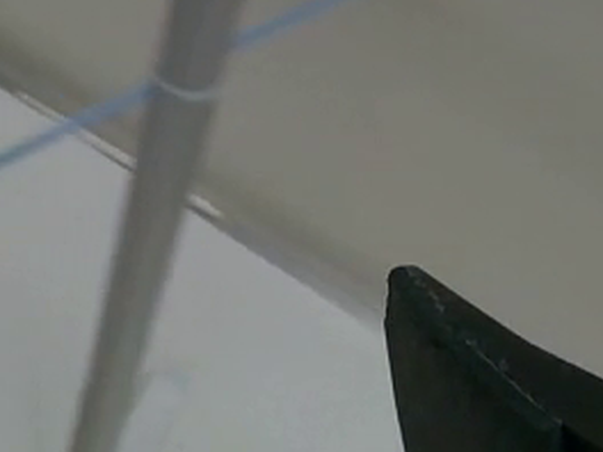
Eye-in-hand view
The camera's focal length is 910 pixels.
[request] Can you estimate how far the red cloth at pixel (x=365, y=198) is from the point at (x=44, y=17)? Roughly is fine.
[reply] I can't tell, because I don't see any red cloth.
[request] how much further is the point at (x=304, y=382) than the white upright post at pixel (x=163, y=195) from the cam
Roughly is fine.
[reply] That's about 466 mm.
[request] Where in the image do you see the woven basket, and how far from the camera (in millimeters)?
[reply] I can't tell, because I don't see any woven basket.
